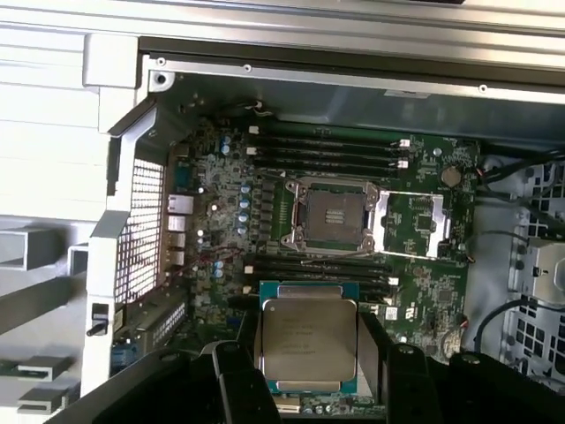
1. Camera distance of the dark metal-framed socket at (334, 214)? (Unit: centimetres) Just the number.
35
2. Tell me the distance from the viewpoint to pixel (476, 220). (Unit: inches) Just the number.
15
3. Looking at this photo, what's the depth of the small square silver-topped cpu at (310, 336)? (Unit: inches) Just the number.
6
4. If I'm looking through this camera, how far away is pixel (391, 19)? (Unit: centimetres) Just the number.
37
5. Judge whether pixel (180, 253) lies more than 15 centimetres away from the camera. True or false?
true
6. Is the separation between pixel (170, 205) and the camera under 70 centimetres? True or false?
true
